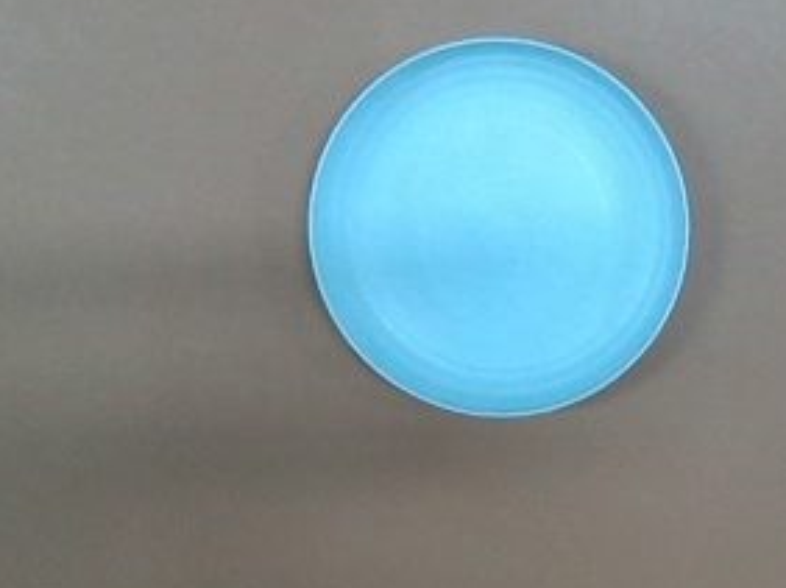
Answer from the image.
teleop here, will the blue plate fit between the pads at 40 centimeters open? (Y/N)
=> Y
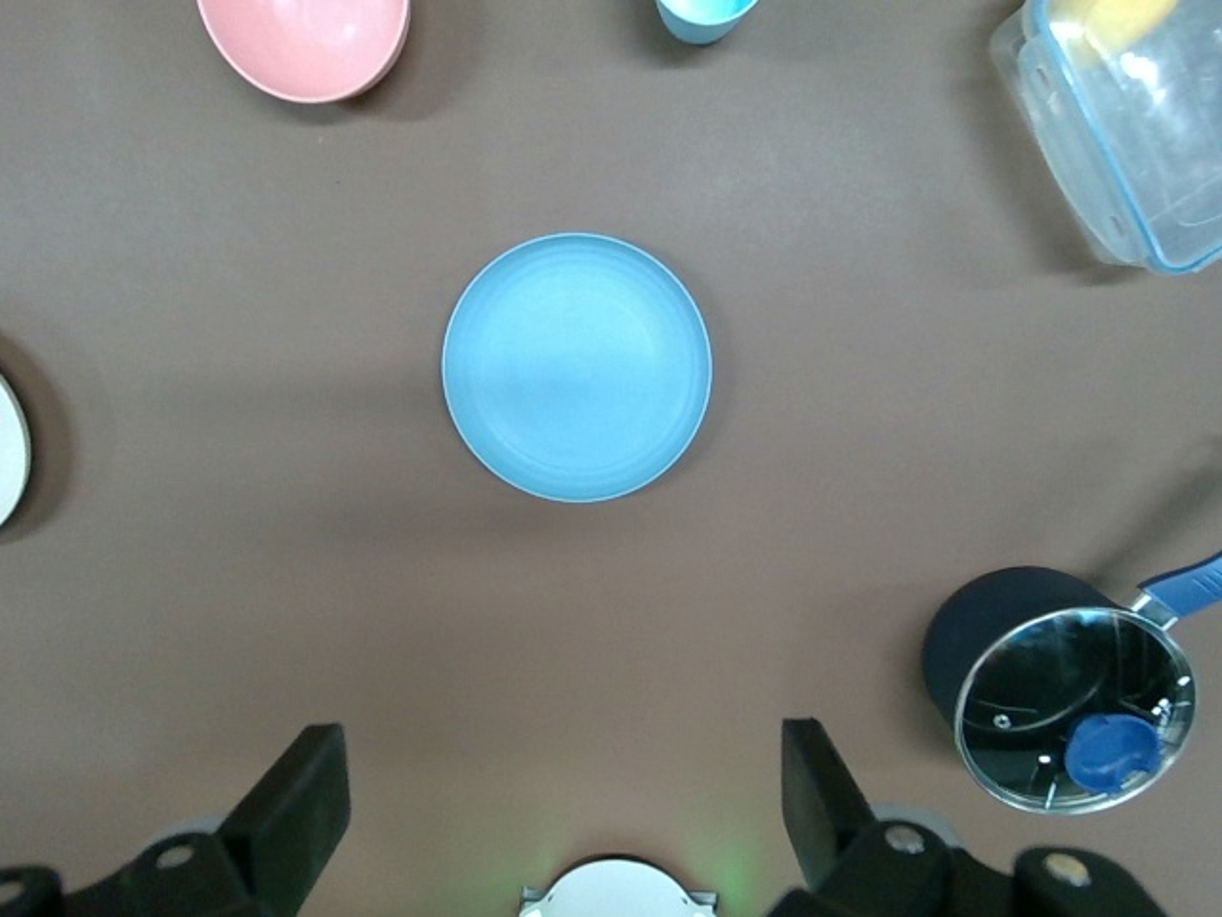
teleop here, will the light blue plate fit between the pads at 30 centimeters open? (Y/N)
=> Y
